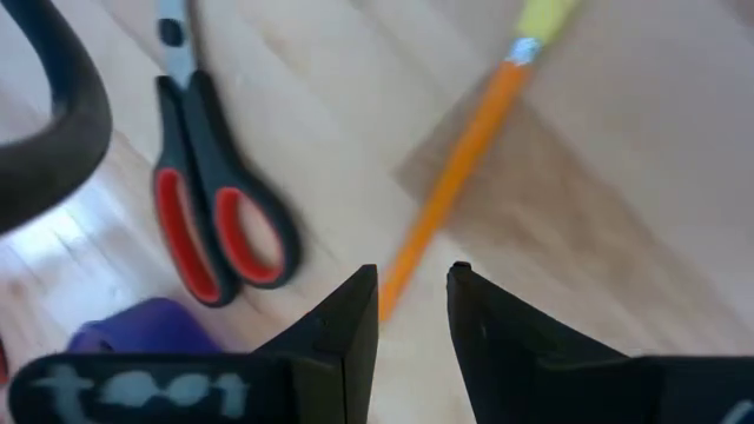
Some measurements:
Put a dot at the midpoint of the scissors at (200, 165) and the orange pencil at (475, 139): is the scissors at (200, 165) to the dot's left or right?
(1) right
(2) left
2
To give the scissors at (200, 165) more sideways clearance from the orange pencil at (475, 139), which way should the scissors at (200, 165) be slid in the image, right or left?
(1) right
(2) left
2
